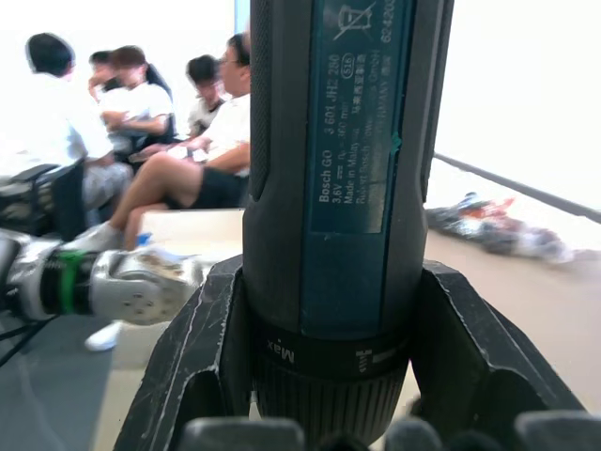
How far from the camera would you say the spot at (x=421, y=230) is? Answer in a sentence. The depth is 68 mm.
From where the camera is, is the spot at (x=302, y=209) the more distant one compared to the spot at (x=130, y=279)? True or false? False.
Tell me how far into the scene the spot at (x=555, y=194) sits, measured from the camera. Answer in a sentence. I'd estimate 816 mm.
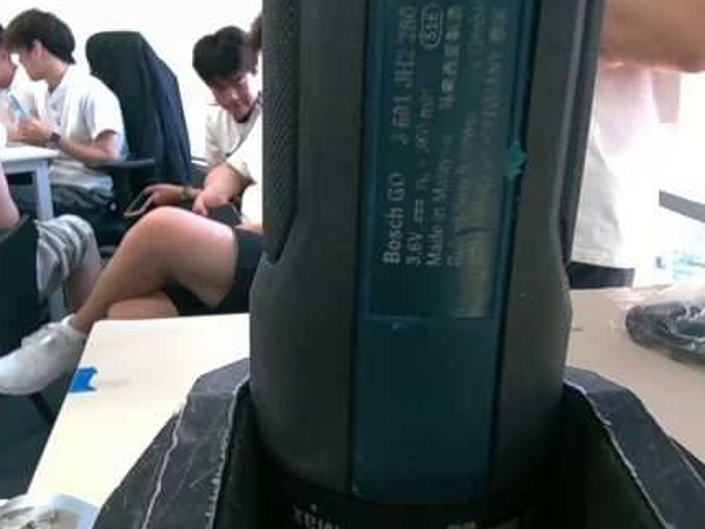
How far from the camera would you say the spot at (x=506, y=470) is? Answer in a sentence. The depth is 69 mm.
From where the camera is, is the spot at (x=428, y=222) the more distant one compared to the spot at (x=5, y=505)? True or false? False.
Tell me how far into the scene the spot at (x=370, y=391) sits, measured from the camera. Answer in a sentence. I'd estimate 64 mm.
